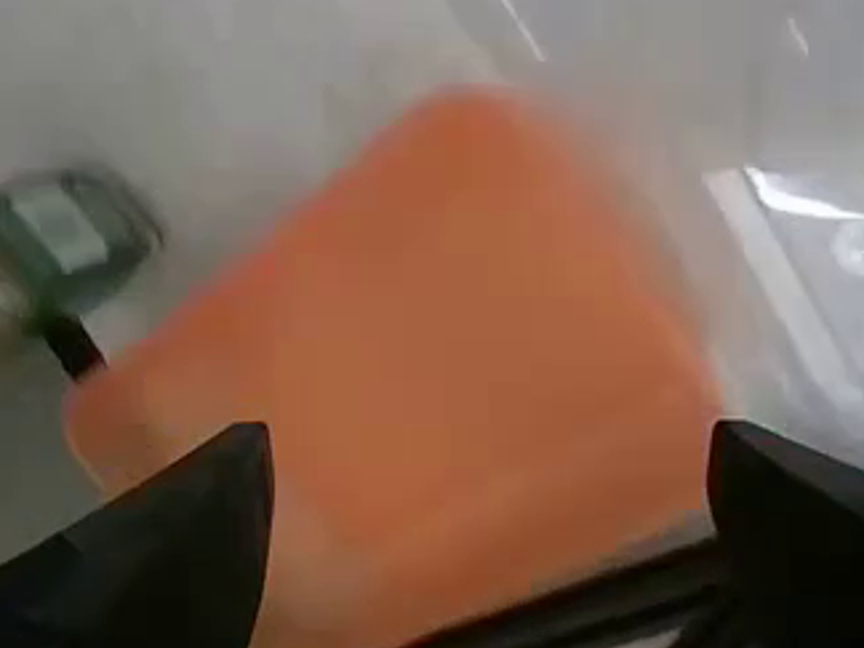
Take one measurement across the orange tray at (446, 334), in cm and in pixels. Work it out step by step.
True size ~ 16.9 cm
Opposite edges: (278, 229), (538, 587)
Size in the image = sqrt((538 - 278)**2 + (587 - 229)**2) = 442 px
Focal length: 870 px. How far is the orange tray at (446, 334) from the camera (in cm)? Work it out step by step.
Distance from the camera = focal length * true size / size in the image = 870 * 16.9 / 442 = 33.3 cm
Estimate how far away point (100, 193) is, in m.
0.32
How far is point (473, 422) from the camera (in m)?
0.32
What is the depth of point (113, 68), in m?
0.32
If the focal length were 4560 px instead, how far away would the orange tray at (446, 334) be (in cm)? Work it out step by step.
Distance from the camera = focal length * true size / size in the image = 4560 * 16.9 / 442 = 174.4 cm
